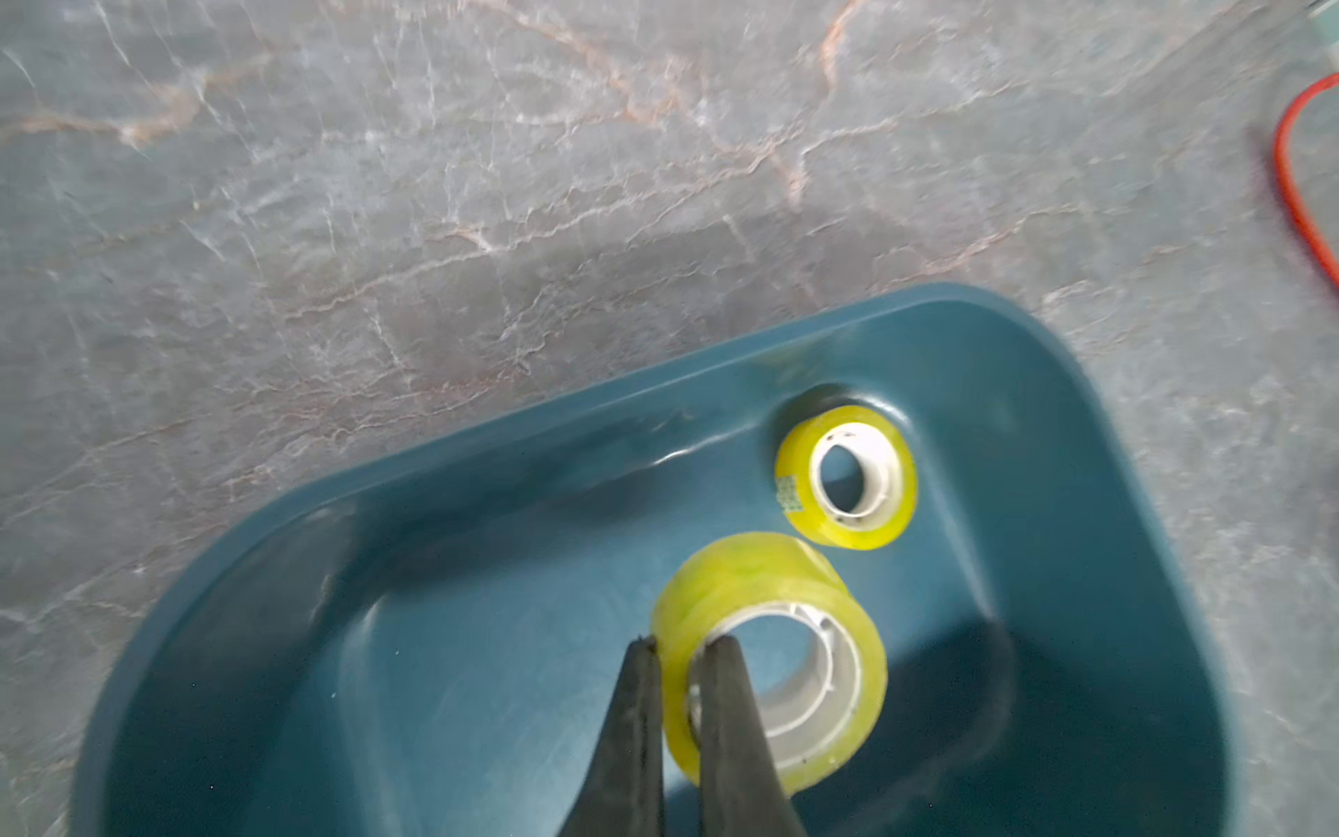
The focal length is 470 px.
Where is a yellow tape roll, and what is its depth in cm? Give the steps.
Position in the image: (853, 428)
Endpoints: (775, 477), (916, 477)
Apparent span = 916 − 775 = 141 px
Actual span ≈ 5.3 cm
Depth = focal length × actual span ÷ apparent span = 470 × 5.3 ÷ 141 = 17.7 cm
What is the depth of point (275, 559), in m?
0.10
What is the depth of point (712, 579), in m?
0.09
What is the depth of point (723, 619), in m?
0.09
